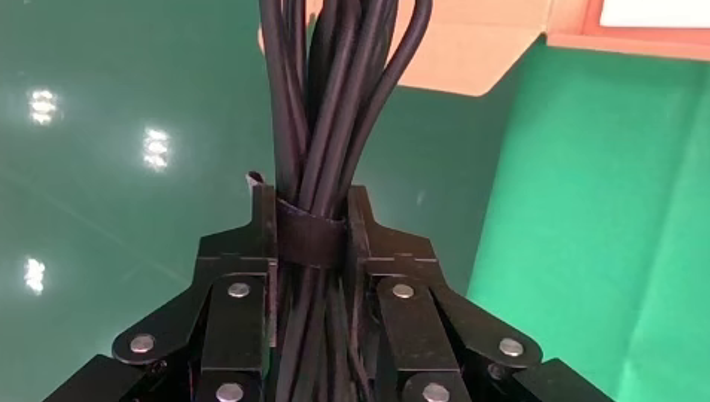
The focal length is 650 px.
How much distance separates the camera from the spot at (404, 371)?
4.0 in
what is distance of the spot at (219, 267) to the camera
5.2 in
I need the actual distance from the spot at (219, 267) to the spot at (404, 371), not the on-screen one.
1.9 in
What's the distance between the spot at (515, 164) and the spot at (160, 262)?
16.3 in
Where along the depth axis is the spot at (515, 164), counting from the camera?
17.6 in
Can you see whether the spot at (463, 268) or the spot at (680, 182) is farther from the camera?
the spot at (463, 268)
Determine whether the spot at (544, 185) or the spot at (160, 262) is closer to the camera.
the spot at (544, 185)
